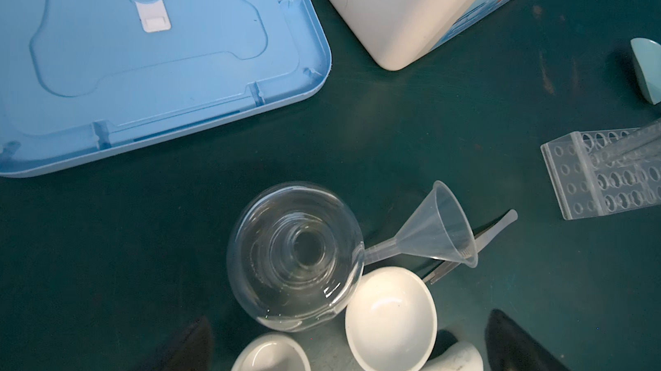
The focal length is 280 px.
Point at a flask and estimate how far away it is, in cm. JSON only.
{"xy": [294, 256], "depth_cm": 14.5}
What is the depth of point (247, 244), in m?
0.15
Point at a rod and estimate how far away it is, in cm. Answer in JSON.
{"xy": [490, 231], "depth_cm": 24.1}
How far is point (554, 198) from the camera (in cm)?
27.4
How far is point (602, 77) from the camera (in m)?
0.34
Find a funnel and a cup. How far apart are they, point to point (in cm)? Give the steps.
Funnel: at (439, 226), depth ≈ 18.8 cm
Cup: at (271, 363), depth ≈ 16.6 cm
Difference in the image plane ≈ 13.0 cm
Depth difference = 18.8 − 16.6 = 2.2 cm
Distance = √(difference in the image plane² + depth difference²) = √(13.0² + 2.2²) = 13.2 cm
